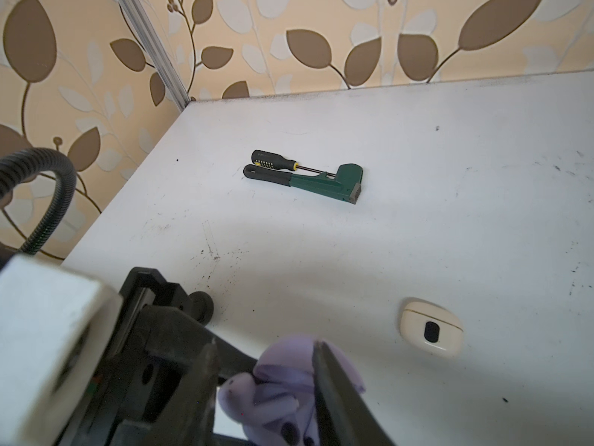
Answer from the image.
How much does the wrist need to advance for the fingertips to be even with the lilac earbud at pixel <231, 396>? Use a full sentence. Depth-wise, along the approach, the lilac earbud at pixel <231, 396> lies in front of the fingers by 5 mm.
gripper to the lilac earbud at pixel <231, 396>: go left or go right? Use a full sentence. Aligning the TCP with the lilac earbud at pixel <231, 396> requires a shift to the left.
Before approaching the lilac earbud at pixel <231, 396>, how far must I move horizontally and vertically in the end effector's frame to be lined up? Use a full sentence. Aligning the claw with the lilac earbud at pixel <231, 396> in the end effector's frame takes 14 mm left and 32 mm down.
